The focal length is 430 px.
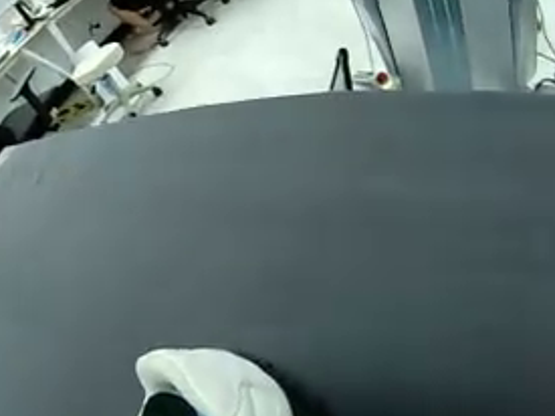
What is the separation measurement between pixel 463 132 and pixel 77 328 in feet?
1.340

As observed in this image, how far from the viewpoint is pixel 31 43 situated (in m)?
2.465

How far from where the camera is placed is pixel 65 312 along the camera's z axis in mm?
397

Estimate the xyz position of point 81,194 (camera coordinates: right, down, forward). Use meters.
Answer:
(-0.263, -0.024, 0.535)

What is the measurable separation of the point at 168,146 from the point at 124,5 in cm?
314.5

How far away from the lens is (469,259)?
278mm

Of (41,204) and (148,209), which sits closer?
(148,209)

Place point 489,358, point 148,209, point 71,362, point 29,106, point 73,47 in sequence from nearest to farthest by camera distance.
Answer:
point 489,358 → point 71,362 → point 148,209 → point 29,106 → point 73,47

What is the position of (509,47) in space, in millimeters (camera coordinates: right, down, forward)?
(407, -294, 634)

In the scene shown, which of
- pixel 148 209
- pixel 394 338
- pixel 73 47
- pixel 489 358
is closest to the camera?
pixel 489 358

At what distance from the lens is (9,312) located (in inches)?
17.37

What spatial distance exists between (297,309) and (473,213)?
5.98 inches

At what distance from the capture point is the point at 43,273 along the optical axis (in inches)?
18.08

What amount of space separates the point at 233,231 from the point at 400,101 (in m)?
0.209

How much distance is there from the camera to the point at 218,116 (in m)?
0.515

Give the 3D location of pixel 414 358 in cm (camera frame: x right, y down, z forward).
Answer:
(8.9, 9.2, 24.8)

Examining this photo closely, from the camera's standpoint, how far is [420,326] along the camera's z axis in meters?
0.261

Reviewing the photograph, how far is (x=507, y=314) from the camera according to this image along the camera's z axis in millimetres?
242

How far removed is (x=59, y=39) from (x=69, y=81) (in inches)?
13.51

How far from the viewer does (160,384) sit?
170 millimetres

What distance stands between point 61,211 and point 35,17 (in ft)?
9.550

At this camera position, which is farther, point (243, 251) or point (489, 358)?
point (243, 251)

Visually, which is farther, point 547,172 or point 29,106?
point 29,106
